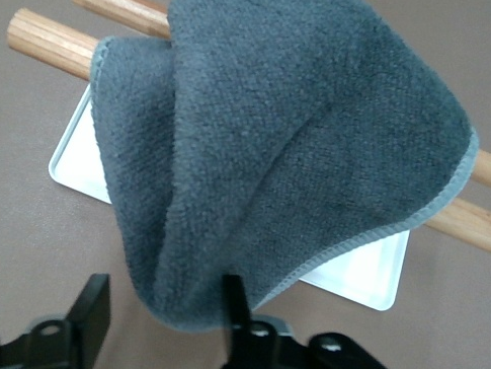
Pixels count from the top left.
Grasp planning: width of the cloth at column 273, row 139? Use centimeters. 10.7
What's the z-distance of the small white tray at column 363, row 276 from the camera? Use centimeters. 25.2
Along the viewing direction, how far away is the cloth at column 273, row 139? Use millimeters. 116
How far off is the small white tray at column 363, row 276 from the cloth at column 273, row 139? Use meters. 0.183
